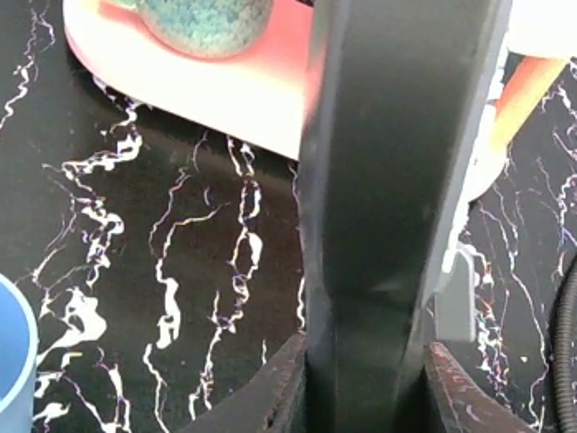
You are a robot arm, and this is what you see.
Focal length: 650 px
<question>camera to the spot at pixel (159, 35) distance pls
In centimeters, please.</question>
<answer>around 53.1 cm</answer>
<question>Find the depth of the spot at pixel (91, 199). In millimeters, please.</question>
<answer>around 484 mm</answer>
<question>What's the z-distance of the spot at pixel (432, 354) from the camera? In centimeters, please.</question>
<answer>around 12.6 cm</answer>
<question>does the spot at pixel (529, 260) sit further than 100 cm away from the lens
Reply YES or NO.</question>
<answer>NO</answer>
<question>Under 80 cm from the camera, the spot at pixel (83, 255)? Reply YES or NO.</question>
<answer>YES</answer>
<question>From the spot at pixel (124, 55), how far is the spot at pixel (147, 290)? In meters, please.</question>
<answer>around 0.197 m</answer>
